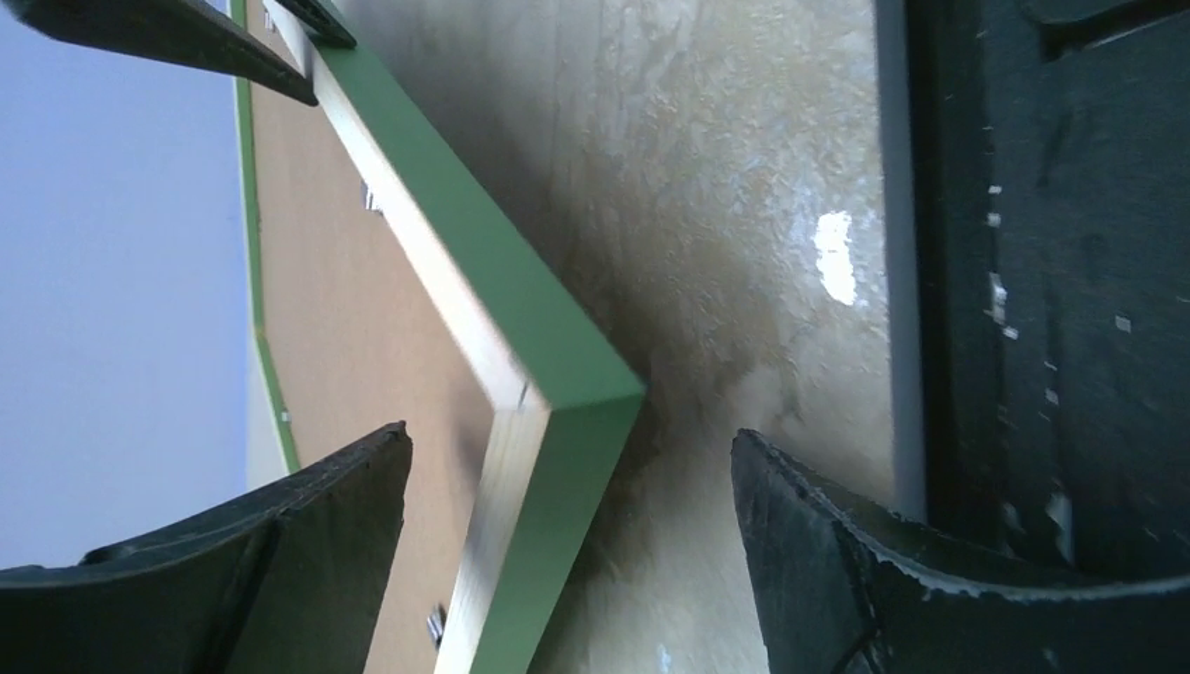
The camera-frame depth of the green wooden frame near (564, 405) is 0.099 m.
